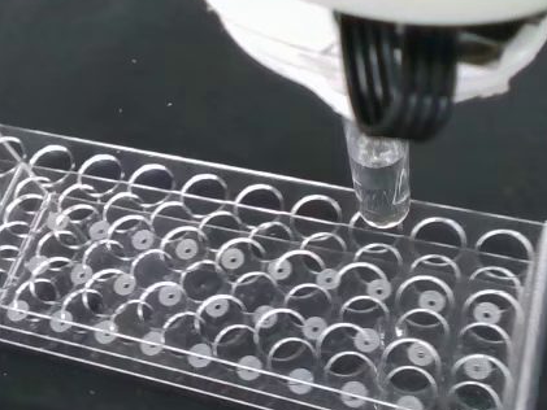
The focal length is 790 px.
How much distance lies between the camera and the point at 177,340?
343 mm

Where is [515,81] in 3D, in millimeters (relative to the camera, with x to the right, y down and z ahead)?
(118, -61, 392)

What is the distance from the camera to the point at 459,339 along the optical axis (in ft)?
1.079

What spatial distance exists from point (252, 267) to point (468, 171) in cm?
11.2

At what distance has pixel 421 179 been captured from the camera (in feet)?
1.228

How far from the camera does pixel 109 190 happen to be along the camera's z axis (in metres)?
0.359

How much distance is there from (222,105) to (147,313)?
11.8cm

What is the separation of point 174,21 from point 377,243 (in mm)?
179

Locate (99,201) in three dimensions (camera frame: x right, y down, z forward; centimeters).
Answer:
(-7.9, -0.1, 36.0)

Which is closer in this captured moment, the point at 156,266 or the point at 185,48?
the point at 156,266

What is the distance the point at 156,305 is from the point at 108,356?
0.102ft

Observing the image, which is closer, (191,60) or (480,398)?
(480,398)

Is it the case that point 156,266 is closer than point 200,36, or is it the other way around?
point 156,266

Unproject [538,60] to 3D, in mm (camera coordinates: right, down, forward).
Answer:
(131, -72, 397)

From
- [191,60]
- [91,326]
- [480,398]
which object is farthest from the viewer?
[191,60]

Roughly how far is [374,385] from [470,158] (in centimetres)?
11.9

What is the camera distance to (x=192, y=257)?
0.353 metres

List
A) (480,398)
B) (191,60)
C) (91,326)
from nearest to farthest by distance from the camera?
(480,398) < (91,326) < (191,60)

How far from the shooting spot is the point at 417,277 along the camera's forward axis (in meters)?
0.338

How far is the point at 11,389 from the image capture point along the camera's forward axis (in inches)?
13.81

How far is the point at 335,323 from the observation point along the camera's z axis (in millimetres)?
335

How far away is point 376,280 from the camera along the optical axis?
0.339 metres

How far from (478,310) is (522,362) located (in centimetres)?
6.0
